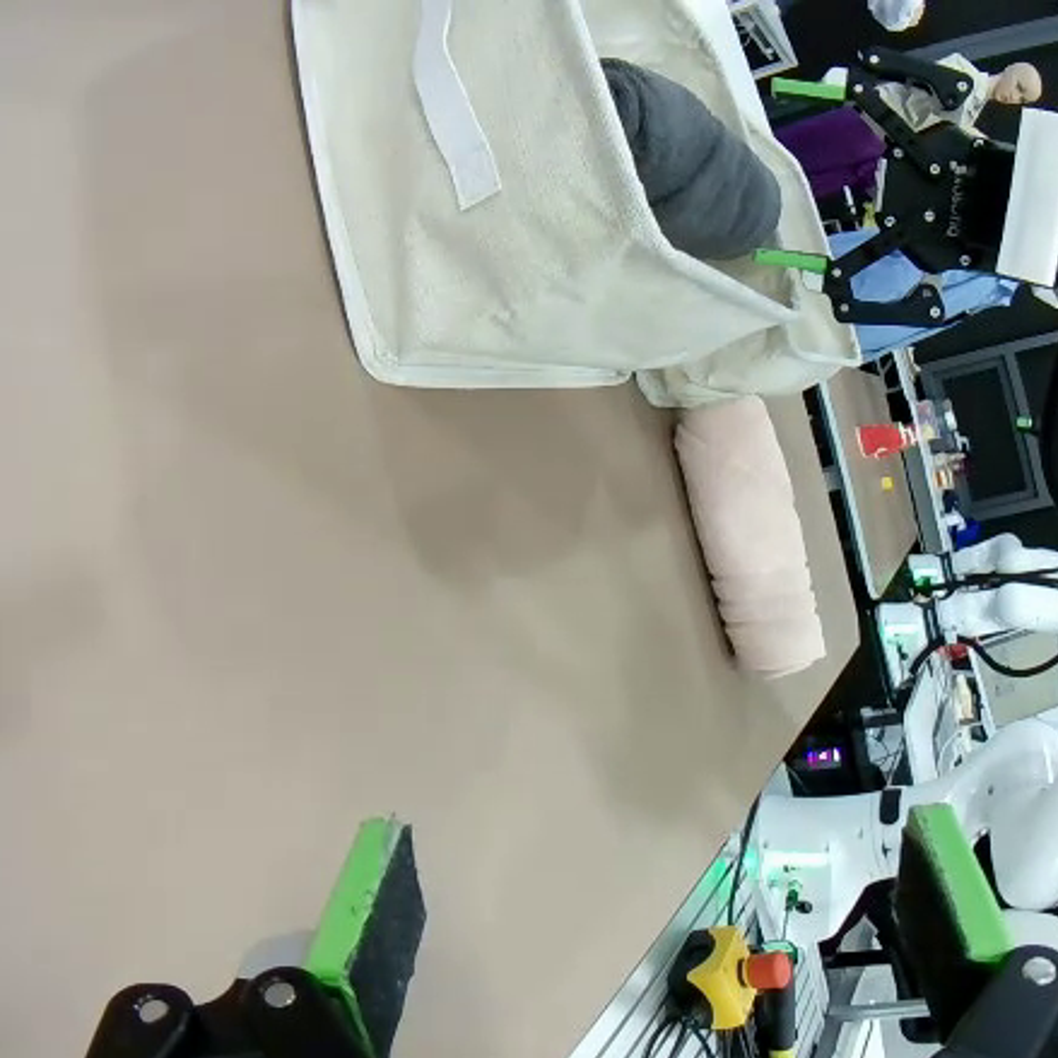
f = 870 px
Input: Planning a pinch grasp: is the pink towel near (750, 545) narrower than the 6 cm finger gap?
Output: No.
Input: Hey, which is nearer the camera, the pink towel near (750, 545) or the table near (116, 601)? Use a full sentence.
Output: The pink towel near (750, 545) and the table near (116, 601) differ in depth, and the closer of them is the table.
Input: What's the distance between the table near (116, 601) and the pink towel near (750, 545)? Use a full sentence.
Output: Going straight from the table near (116, 601) to the pink towel near (750, 545) covers 48.1 cm.
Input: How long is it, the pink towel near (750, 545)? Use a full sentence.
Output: The object referred to as the pink towel near (750, 545) is roughly 20.9 cm long.
